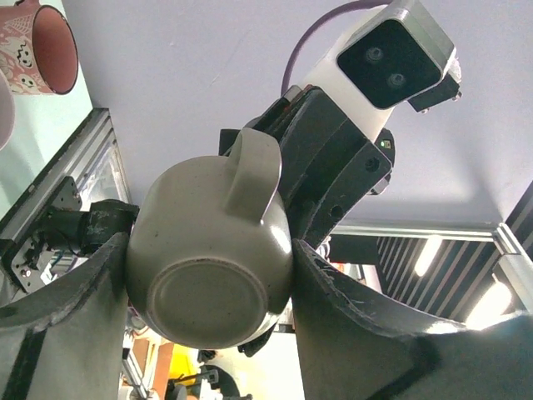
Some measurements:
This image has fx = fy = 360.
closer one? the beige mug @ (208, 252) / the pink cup the beige mug
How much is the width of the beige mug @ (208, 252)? 2.1 in
